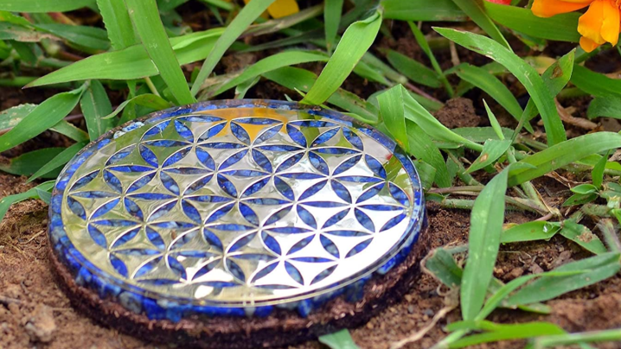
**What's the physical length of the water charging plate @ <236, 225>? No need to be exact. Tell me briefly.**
Somewhere around 98 millimeters.

